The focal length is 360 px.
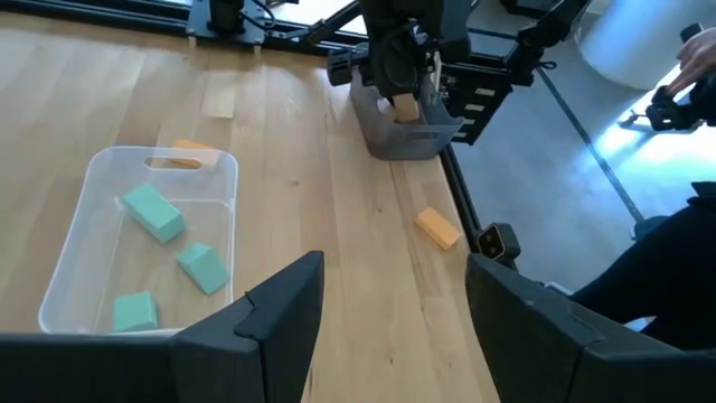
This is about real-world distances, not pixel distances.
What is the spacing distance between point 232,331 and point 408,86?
417 mm

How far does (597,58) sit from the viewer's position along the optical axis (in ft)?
10.155

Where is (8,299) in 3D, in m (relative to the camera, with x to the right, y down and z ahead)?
(-0.334, 0.088, 0.339)

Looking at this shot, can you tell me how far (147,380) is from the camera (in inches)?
1.41

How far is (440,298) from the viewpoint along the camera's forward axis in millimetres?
462

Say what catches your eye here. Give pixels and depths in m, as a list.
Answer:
- dark grey tub (405, 133): 0.536 m

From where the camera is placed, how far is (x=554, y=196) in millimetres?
1984

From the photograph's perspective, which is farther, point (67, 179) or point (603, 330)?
point (67, 179)

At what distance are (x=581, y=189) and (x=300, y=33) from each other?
197.9 centimetres

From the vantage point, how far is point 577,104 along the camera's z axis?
8.825ft

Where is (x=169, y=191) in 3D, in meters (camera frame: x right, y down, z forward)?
(-0.231, -0.017, 0.433)

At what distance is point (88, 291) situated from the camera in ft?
1.183

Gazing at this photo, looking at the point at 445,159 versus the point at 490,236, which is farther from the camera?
the point at 445,159

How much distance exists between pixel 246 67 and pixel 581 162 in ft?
7.406

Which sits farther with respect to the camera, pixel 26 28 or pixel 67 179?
pixel 26 28

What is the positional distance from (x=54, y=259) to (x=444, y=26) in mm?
471

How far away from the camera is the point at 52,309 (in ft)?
0.916

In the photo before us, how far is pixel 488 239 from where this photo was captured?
49.5 cm
